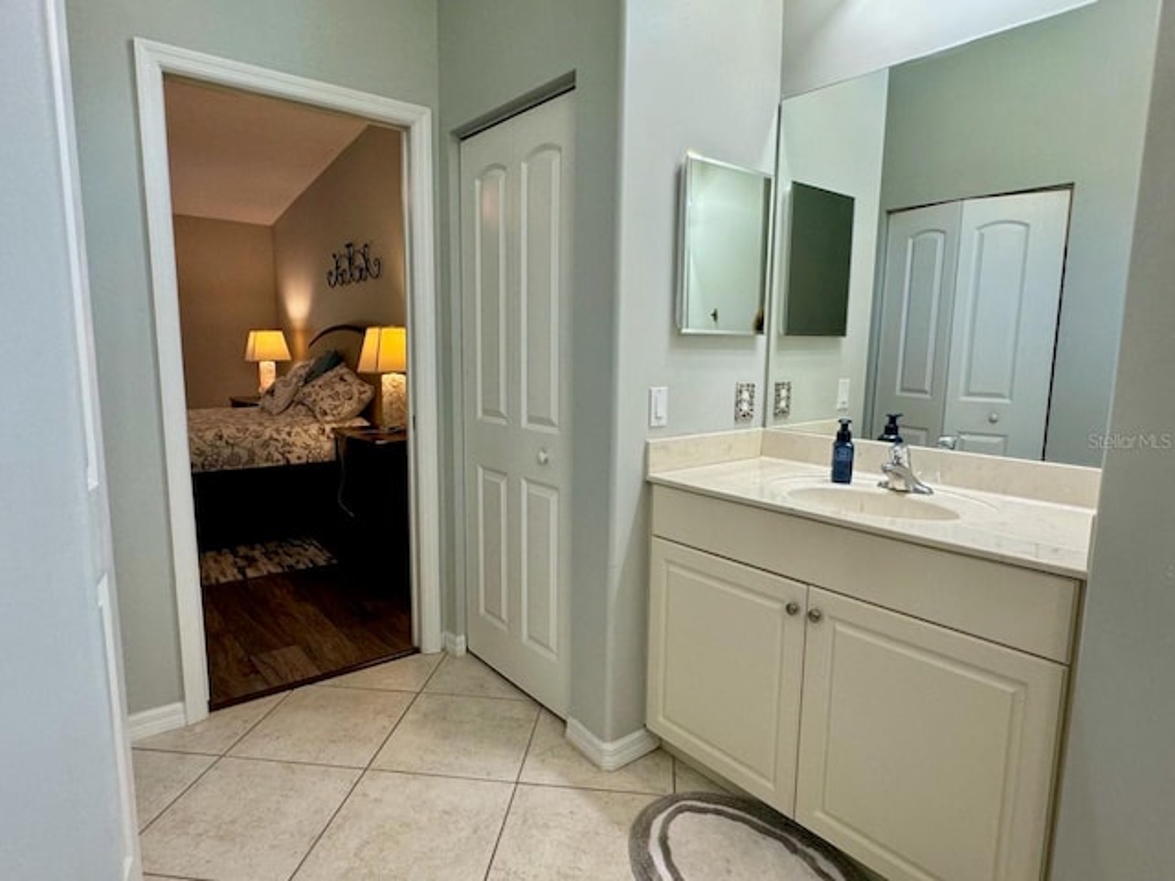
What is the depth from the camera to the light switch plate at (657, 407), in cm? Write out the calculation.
Edges: (658, 386), (658, 427)
Real span parallel to the image plane ≈ 11.8 cm
Span in pixels = 427 - 386 = 41 px
Focal length ≈ 630 px
Distance from the camera = focal length · real span / span in pixels = 630 · 11.8 / 41 = 181.3 cm
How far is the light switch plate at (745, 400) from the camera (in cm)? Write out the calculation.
Edges: (745, 382), (744, 423)
Real span parallel to the image plane ≈ 13.3 cm
Span in pixels = √((745 - 744)² + (423 - 382)²) = 41 px
Distance from the camera = focal length · real span / span in pixels = 630 · 13.3 / 41 = 204.4 cm
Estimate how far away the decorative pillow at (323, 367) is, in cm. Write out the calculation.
Edges: (303, 380), (342, 354)
Real span parallel to the image plane ≈ 36.1 cm
Span in pixels = √((342 - 303)² + (380 - 354)²) = 47 px
Distance from the camera = focal length · real span / span in pixels = 630 · 36.1 / 47 = 483.9 cm
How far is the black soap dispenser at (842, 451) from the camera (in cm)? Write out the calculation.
Edges: (846, 417), (840, 484)
Real span parallel to the image plane ≈ 18.9 cm
Span in pixels = √((846 - 840)² + (484 - 417)²) = 67 px
Distance from the camera = focal length · real span / span in pixels = 630 · 18.9 / 67 = 177.7 cm
